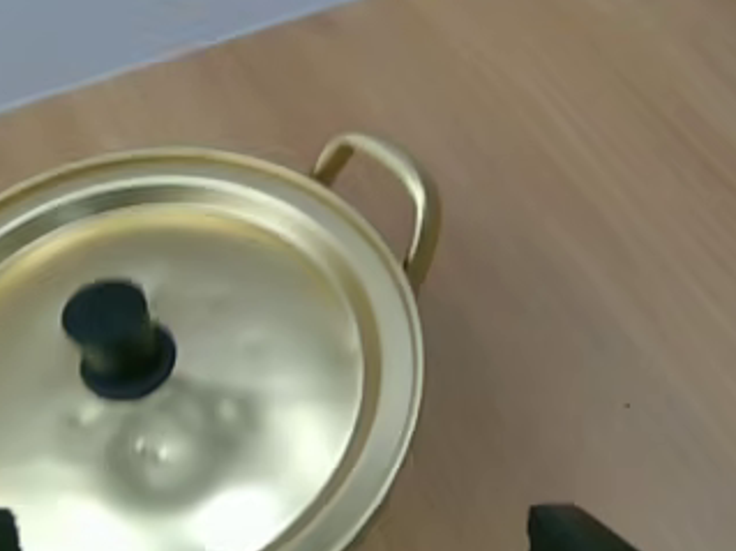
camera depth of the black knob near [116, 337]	23 cm.
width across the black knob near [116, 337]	2 cm.
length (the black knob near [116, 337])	3 cm.
